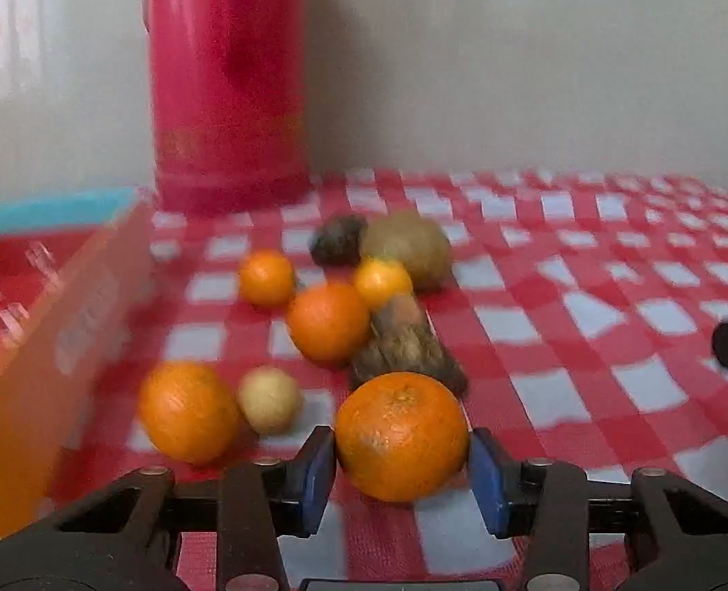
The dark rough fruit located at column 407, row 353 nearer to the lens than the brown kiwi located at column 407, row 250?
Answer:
Yes.
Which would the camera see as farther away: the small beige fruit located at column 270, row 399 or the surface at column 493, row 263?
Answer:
The surface at column 493, row 263.
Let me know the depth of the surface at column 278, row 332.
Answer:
27.0 cm.
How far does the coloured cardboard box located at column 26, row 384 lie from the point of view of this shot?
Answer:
15.8 cm.
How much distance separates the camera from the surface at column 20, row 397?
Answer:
15.2 cm.
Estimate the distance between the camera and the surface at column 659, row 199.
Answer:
50.6 cm.
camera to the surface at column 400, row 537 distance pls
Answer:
15.4 cm.
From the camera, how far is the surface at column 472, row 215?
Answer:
42.1 cm.
